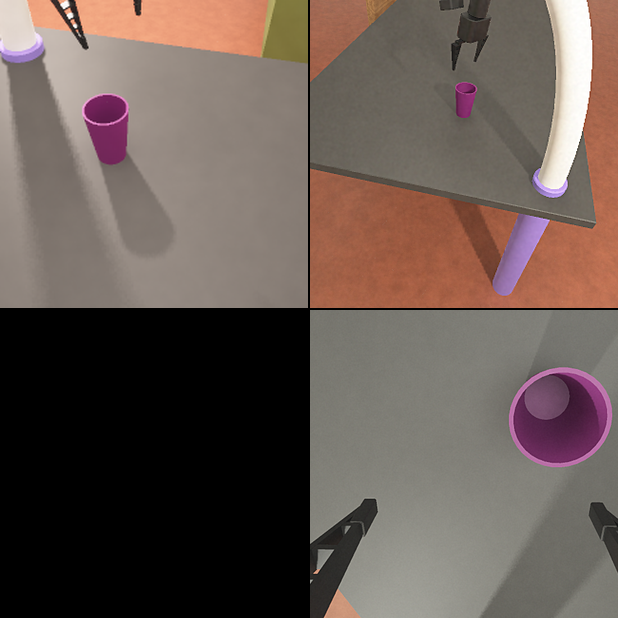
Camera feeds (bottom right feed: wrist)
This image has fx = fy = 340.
Prompt: Check which of the cup at pixel (x=560, y=417) and the spot at (x=343, y=514) is farther from the camera.
Response: the spot at (x=343, y=514)

Prompt: Which is closer to the camera if you compare the spot at (x=464, y=423) and the spot at (x=359, y=581)?
Response: the spot at (x=464, y=423)

Prompt: How much further from the lens than the spot at (x=527, y=323) is the spot at (x=363, y=571)?
Response: 0.118 m

